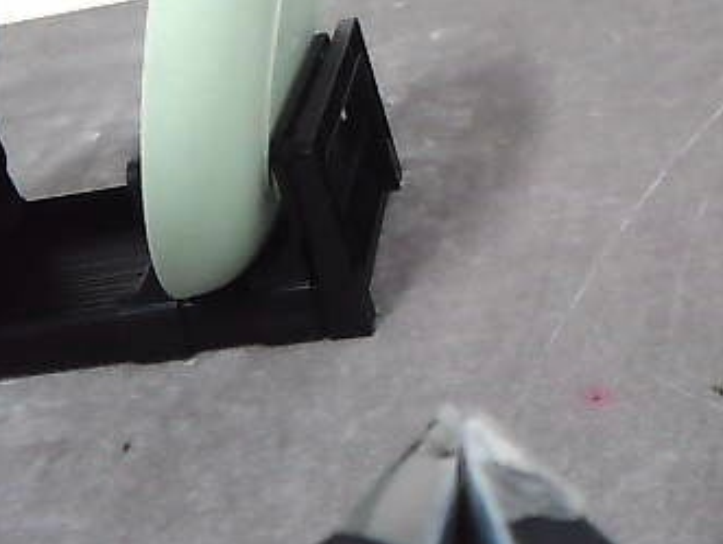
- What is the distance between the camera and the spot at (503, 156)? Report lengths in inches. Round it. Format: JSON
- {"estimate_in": 17}
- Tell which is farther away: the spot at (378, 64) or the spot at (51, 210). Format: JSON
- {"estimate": "spot at (378, 64)"}
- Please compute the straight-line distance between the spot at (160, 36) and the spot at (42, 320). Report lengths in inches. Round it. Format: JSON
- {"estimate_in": 6}
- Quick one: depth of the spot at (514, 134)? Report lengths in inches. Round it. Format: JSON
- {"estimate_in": 18}
